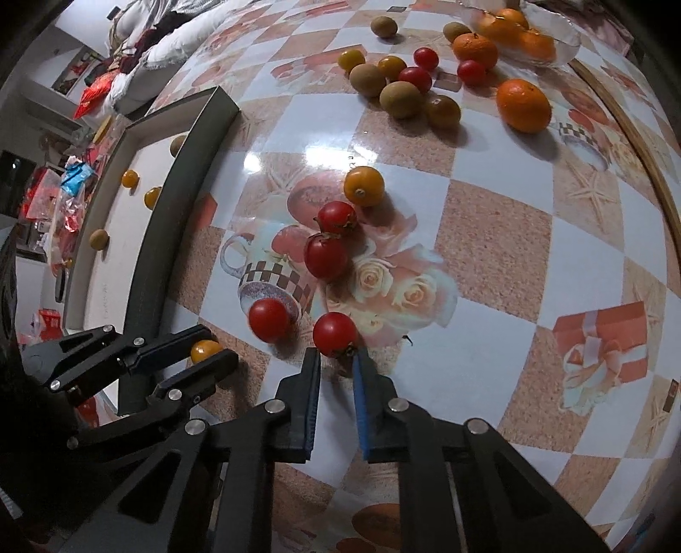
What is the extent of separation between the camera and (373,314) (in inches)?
5.15

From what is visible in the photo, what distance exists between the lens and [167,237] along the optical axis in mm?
168

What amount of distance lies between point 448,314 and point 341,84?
186mm

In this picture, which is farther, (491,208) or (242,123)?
(242,123)

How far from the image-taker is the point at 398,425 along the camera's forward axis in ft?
0.237

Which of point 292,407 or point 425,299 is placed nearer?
point 292,407

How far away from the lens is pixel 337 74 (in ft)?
0.531

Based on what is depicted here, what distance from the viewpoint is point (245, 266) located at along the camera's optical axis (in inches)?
6.23

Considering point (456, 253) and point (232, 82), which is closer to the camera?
point (456, 253)

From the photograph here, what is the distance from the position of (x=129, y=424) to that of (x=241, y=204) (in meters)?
0.151

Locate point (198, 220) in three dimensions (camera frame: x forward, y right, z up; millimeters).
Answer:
(178, -105, 54)

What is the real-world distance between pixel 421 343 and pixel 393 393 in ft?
0.137

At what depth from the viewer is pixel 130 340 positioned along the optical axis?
0.119 m

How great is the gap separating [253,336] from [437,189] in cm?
13.6

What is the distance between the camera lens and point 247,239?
16.0cm

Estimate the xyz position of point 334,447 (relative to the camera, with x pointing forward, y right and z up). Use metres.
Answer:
(0.127, 0.000, -0.087)

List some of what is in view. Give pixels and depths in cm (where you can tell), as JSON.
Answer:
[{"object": "wooden stick", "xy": [639, 141]}, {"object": "red cherry tomato", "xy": [334, 334], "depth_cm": 11.5}]

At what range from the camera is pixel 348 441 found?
12.5 centimetres
